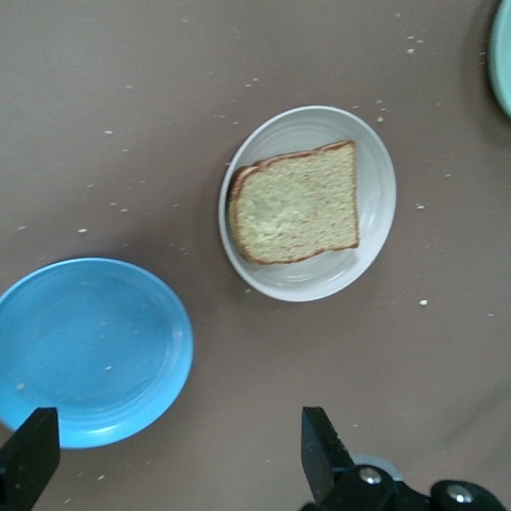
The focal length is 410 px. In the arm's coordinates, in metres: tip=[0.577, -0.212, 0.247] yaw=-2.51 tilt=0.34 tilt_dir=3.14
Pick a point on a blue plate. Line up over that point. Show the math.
Blue plate: at (87, 340)
Where the gripper would land: (127, 261)
Gap right in the image ~ -0.042 m
Gap up in the image ~ -0.081 m
Image right, in the arm's axes = (cos(yaw), sin(yaw)) = (cos(-2.51), sin(-2.51)) = (-0.807, -0.590)
Image up, in the arm's axes = (-sin(yaw), cos(yaw)) = (0.590, -0.807)
Move = gap right * image right + gap up * image up = -0.042 * (-0.807, -0.590) + (-0.081) * (0.590, -0.807) = (-0.014, 0.090) m
Target = tip + move = (0.577, -0.212) + (-0.014, 0.090) = (0.563, -0.122) m
Distance to move = sqrt((-0.014)**2 + 0.090**2) = 0.091 m
Already lined up (within 0.02 m)? 0.091 >= 0.02, so no
